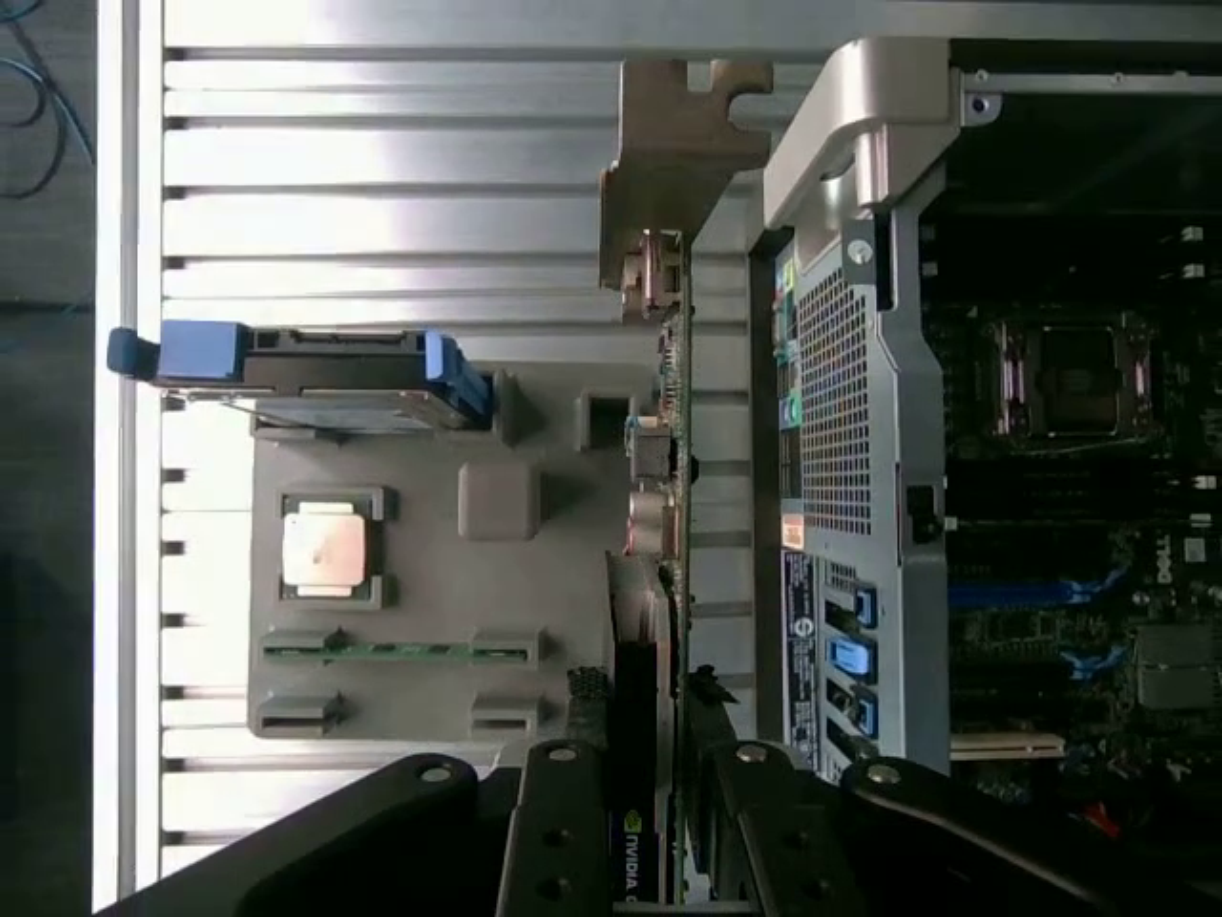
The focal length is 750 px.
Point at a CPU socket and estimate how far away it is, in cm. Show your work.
Location: (1066, 377)
Edge pixels: (987, 385), (1149, 377)
Apparent span = √((1149 − 987)² + (385 − 377)²) = 162 px
Physical span ≈ 9.0 cm
Distance = focal length × physical span ÷ apparent span = 750 × 9.0 ÷ 162 = 41.7 cm
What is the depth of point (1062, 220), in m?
0.414
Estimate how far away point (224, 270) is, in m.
0.425
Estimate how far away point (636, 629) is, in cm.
14.1
